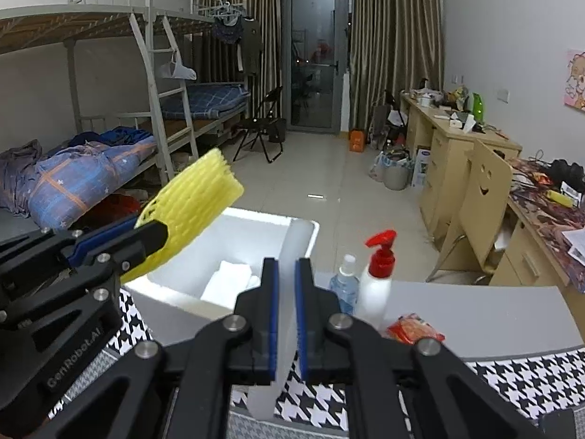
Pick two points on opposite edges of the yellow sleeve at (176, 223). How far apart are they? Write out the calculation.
Actual span ≈ 3.7 cm
Opposite edges: (153, 198), (194, 241)
Span in the image = sqrt((194 - 153)^2 + (241 - 198)^2) = 59 px
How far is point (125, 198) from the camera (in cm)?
170.7
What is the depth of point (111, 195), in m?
1.694
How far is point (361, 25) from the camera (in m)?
3.029
